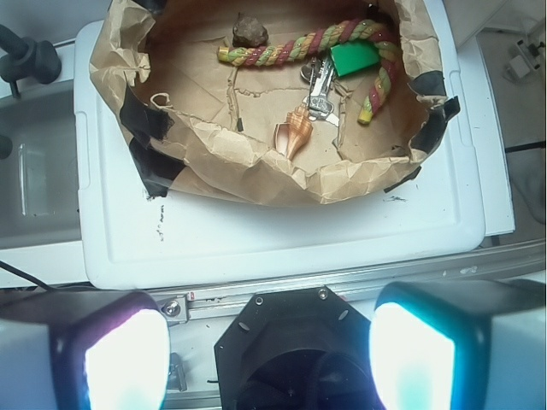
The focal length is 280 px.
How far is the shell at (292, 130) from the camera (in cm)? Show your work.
Physical size ≈ 2.9 cm
Edge pixels: (284, 123), (307, 143)
Size in the image = √((307 − 284)² + (143 − 123)²) = 30 px
Distance from the camera = focal length × physical size ÷ size in the image = 280 × 2.9 ÷ 30 = 27.1 cm
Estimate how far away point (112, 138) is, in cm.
29.7
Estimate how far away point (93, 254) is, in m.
0.291
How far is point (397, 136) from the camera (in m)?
0.271
